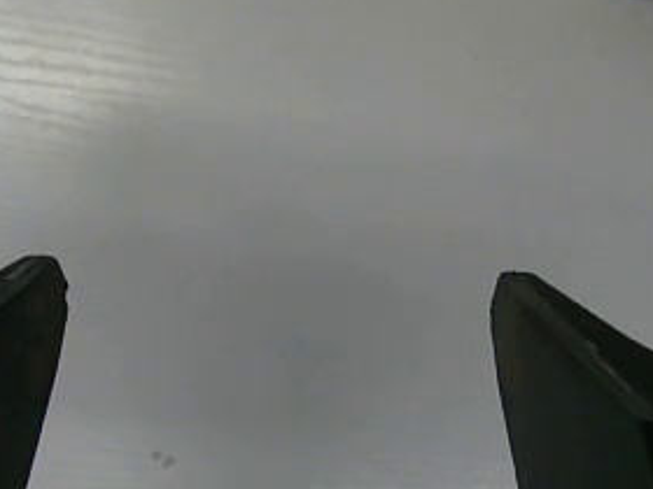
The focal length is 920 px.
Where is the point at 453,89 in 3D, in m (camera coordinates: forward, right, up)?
(0.367, 0.051, 0.063)

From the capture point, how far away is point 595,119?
382 millimetres

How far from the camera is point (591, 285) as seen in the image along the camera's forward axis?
1.282 ft

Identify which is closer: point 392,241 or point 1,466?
point 1,466

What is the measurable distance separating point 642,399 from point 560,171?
0.301 m

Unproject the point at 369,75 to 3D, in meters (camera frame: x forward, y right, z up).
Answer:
(0.358, 0.017, 0.067)

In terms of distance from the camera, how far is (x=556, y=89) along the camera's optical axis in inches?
14.82

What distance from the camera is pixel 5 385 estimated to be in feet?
0.404

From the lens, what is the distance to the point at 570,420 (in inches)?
4.26

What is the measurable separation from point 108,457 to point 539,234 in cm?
19.4

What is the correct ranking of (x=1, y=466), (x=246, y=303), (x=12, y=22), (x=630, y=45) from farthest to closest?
(x=630, y=45), (x=246, y=303), (x=12, y=22), (x=1, y=466)

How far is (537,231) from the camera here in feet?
1.254

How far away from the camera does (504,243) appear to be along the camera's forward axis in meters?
0.380

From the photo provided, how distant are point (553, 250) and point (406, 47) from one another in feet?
0.344

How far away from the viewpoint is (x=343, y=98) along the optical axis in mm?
357

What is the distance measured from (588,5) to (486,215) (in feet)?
0.319

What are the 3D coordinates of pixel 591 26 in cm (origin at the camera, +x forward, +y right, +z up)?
(37.7, 11.0, 9.1)

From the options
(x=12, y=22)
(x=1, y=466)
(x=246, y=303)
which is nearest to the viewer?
(x=1, y=466)

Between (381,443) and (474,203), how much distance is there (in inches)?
4.11

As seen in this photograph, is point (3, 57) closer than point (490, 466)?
Yes

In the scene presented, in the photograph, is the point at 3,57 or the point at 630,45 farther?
the point at 630,45

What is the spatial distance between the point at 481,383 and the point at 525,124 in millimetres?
108

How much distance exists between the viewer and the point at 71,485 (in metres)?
0.352
